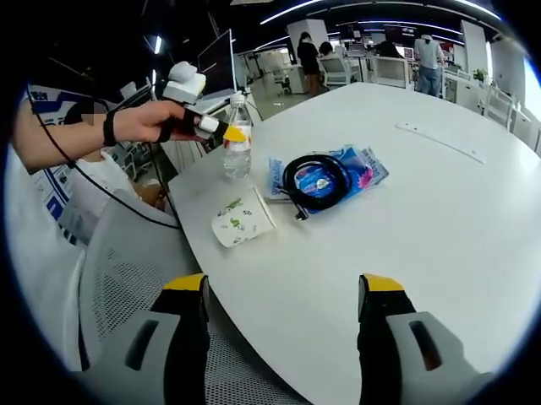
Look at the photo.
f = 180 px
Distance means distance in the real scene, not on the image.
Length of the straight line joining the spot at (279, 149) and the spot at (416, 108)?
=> 57.6 cm
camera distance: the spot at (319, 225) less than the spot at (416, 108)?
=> yep
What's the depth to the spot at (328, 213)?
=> 26.1 cm
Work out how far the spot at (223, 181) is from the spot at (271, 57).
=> 513.0 cm
